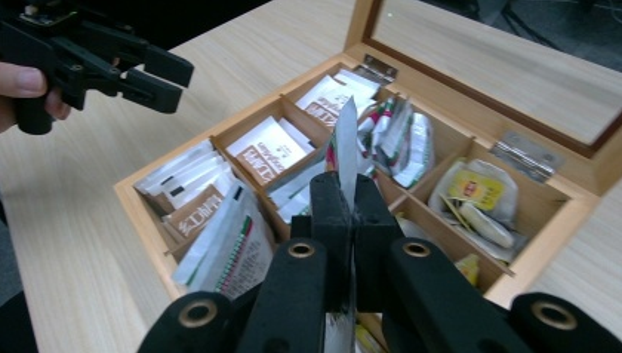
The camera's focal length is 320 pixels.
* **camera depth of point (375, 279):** 8 cm
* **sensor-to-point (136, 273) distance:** 27 cm
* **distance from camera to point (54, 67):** 22 cm
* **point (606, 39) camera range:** 138 cm
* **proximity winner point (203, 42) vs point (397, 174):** Point (397, 174)
